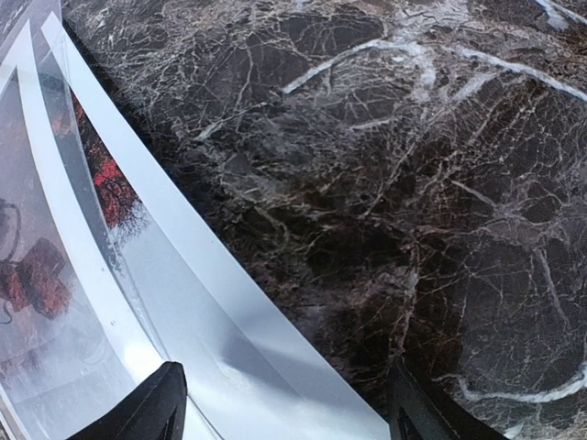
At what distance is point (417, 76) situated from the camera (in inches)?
3.78

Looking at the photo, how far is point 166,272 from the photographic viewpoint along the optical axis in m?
0.12

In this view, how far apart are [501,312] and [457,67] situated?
87mm

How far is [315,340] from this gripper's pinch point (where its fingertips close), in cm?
1.8

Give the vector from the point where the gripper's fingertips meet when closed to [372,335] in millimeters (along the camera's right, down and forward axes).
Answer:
(29, -13, 6)

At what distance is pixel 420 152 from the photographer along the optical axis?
9.6 centimetres

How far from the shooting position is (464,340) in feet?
0.29

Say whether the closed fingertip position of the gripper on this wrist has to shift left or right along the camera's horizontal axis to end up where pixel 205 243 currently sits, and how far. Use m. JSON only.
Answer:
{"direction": "left", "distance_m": 0.030}

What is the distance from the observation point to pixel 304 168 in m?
0.11

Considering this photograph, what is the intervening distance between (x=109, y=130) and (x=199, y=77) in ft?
0.17

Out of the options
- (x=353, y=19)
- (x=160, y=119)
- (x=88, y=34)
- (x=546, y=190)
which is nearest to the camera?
(x=546, y=190)

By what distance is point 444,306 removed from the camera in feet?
0.30

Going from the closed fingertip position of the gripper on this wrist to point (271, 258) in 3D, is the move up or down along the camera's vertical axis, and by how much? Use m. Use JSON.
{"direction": "up", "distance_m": 0.038}

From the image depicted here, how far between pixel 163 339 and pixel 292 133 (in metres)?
0.10

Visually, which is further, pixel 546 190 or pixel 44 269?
pixel 44 269

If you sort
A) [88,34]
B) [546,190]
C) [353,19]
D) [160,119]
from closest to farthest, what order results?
1. [546,190]
2. [353,19]
3. [160,119]
4. [88,34]

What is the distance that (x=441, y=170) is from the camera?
9.4 centimetres

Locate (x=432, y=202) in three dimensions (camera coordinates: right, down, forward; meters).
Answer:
(0.048, -0.006, 0.095)

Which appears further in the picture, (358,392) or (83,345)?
(83,345)

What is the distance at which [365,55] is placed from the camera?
102mm

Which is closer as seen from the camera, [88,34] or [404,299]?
[404,299]

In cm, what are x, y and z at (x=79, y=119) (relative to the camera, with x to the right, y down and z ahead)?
(-11.2, -5.5, 13.9)

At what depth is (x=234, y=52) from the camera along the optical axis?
4.60 inches

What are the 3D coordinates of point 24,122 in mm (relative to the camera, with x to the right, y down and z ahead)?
(-177, -67, 155)

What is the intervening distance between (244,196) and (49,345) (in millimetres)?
149

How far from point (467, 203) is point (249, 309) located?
0.271ft
